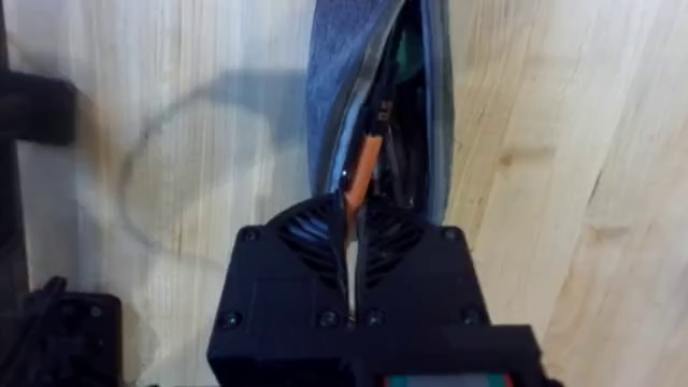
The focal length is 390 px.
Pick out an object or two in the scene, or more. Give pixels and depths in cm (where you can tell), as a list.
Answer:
- orange pen (363,167): 18.1 cm
- unzipped bag (329,97)

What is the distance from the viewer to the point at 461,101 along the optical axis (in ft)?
0.99

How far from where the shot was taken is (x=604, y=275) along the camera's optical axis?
0.36 m

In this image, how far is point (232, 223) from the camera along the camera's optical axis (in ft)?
1.02

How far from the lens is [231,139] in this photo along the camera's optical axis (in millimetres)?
294

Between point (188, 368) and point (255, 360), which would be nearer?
point (255, 360)

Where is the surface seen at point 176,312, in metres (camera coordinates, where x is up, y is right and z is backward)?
(-0.105, -0.144, -0.330)

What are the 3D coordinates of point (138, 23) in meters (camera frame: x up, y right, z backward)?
(0.112, -0.143, -0.267)

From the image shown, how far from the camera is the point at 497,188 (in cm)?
32.4

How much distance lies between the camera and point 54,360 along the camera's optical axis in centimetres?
30.4

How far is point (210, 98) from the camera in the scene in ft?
0.93

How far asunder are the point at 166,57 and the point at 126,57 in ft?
0.09

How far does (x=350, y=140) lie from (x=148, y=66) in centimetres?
17.9

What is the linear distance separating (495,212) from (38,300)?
356 mm

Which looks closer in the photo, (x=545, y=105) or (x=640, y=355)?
(x=545, y=105)

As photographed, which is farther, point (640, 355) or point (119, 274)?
point (640, 355)

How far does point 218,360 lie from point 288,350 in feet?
0.06

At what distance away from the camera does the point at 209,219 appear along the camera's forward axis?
310 millimetres
